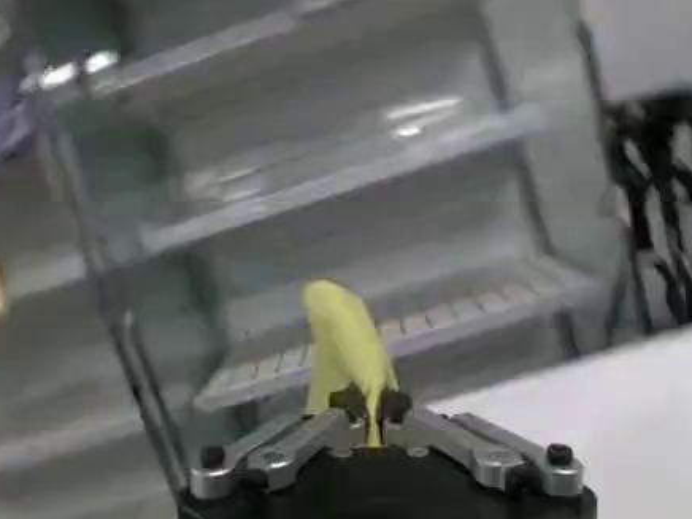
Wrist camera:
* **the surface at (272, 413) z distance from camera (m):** 1.46
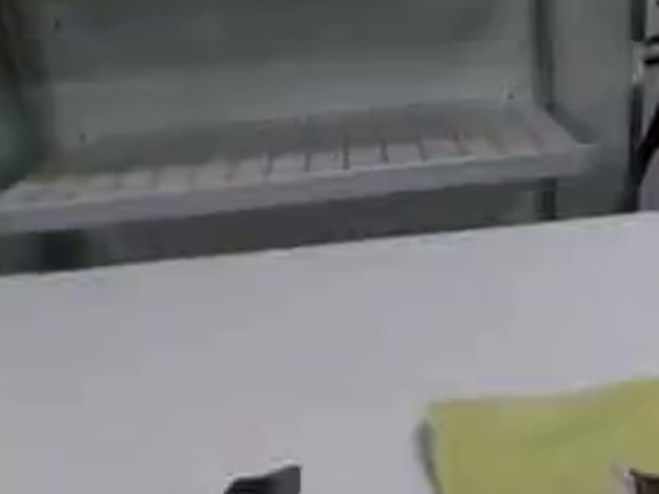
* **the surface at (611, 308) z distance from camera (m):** 0.49
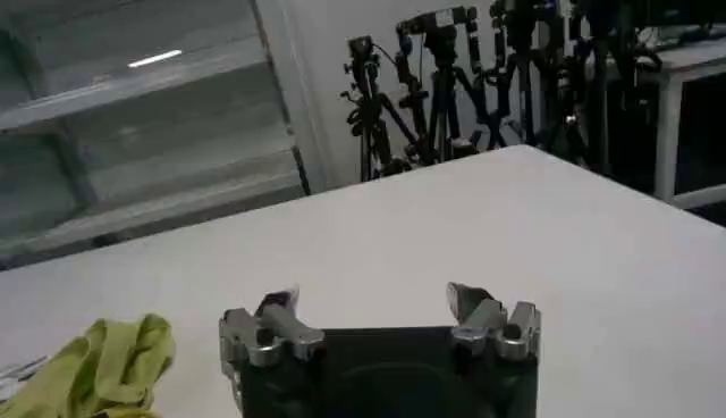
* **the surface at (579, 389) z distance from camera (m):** 0.22
